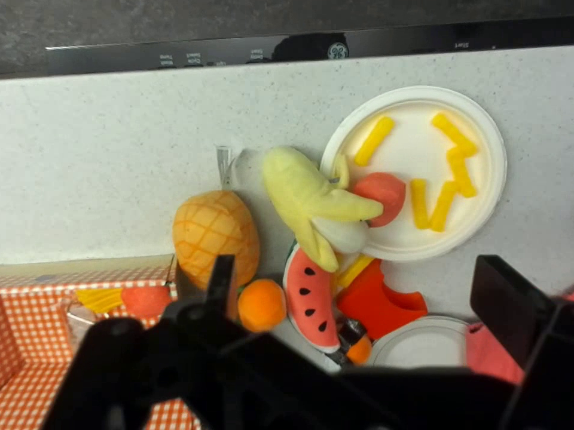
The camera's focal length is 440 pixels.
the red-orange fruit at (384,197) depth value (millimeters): 396
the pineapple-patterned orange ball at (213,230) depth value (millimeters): 388
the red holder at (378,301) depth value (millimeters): 468
